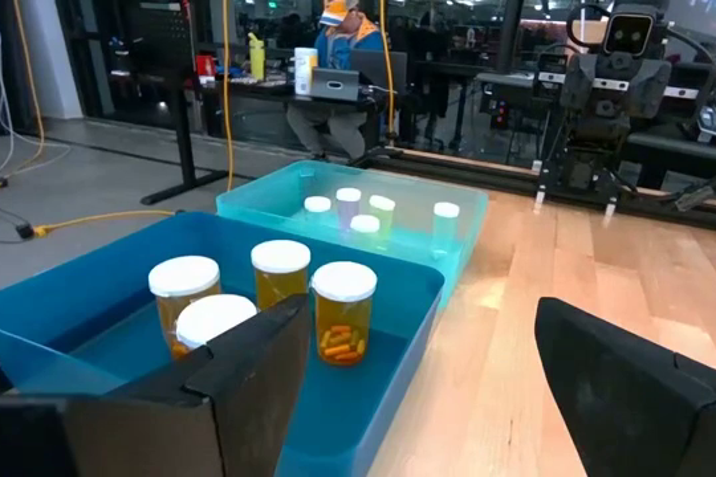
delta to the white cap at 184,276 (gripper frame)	Left 0.151 m, down 0.067 m and forward 0.173 m.
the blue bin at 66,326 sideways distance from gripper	Left 0.247 m.
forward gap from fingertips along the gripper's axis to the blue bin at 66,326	0.176 m.
